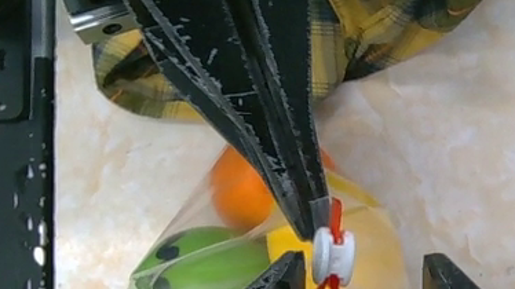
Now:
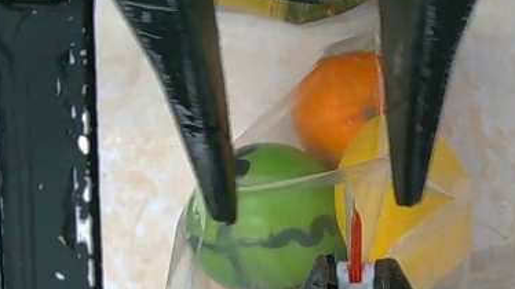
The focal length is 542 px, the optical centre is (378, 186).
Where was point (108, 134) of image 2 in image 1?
[64, 244]
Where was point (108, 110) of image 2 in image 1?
[65, 221]
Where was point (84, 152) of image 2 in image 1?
[40, 263]
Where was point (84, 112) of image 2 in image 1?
[41, 223]
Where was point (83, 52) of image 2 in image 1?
[42, 166]
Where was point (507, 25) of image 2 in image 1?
[442, 124]
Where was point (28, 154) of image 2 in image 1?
out of view
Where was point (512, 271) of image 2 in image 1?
out of view
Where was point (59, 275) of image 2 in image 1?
out of view
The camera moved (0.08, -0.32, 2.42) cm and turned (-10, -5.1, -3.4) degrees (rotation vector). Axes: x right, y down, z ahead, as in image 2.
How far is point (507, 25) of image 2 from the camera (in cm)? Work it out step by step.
Same point in image 1: (442, 124)
Lens distortion: small
Corrected for the turn = (442, 124) rotated by (10, 5.1, 3.4) degrees = (502, 29)
Parallax in x = 502 - 507 = -5 px, too small to triangulate
Depth by eye ~ 39.0 cm
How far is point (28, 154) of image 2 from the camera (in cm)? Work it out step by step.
Same point in image 1: out of view, so can't triangulate
Depth by eye ~ 37.4 cm
